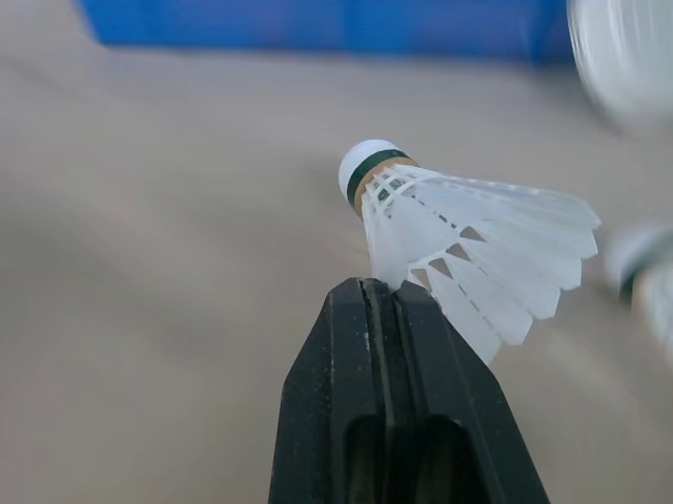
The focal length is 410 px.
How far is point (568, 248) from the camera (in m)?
0.122
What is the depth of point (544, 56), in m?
0.255
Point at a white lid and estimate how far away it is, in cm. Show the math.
Pixel: (368, 147)
Edges: (338, 183), (384, 140)
Apparent size = sqrt((384 - 338)^2 + (183 - 140)^2) = 63 px
Actual size ≈ 2.0 cm
Distance from the camera = focal length * actual size / apparent size = 410 * 2.0 / 63 = 13.0 cm
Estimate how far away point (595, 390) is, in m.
0.120
